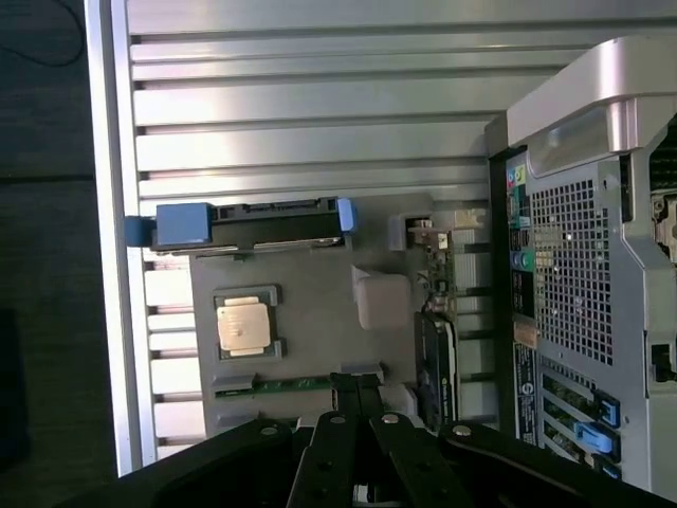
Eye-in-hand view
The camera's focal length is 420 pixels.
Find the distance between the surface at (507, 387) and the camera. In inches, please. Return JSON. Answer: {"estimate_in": 14.6}
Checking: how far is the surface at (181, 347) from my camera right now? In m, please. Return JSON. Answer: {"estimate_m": 0.374}
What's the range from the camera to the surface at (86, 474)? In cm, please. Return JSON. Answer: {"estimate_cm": 122.1}
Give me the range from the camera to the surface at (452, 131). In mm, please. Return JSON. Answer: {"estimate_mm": 376}
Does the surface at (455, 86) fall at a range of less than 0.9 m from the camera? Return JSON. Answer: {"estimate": true}
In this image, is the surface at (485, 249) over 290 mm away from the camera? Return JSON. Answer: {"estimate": true}
